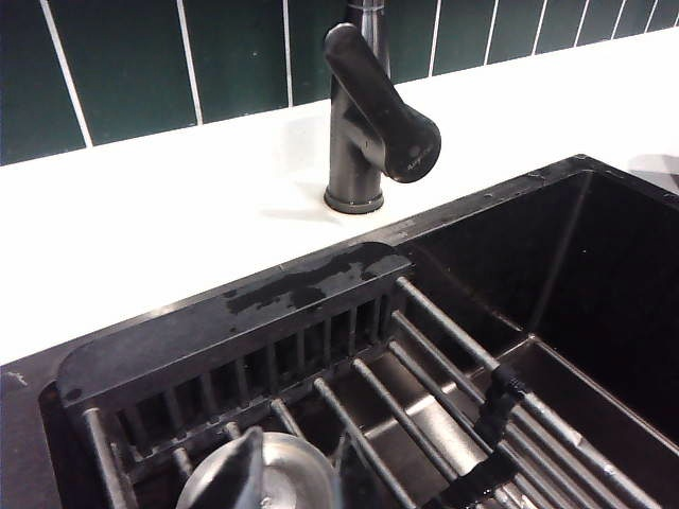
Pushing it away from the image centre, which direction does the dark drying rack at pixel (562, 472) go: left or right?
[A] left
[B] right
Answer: [B]
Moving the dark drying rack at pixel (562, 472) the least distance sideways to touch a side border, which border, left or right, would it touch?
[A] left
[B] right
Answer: [B]
